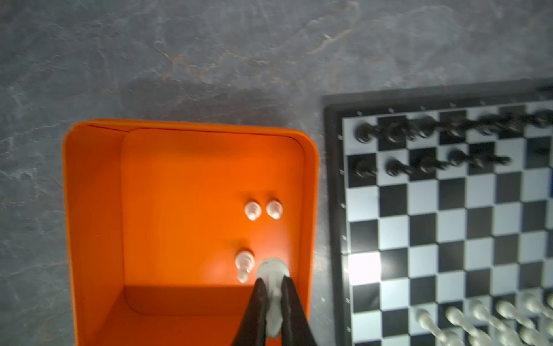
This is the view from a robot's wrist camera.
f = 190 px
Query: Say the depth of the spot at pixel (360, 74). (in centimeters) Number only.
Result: 19.8
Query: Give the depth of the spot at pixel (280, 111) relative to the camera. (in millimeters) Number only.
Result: 197
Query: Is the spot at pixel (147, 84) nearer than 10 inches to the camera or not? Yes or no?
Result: yes
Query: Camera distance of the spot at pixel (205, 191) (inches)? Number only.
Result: 7.8
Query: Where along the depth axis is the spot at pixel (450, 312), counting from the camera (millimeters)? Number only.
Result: 208
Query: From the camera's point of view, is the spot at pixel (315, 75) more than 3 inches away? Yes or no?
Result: yes
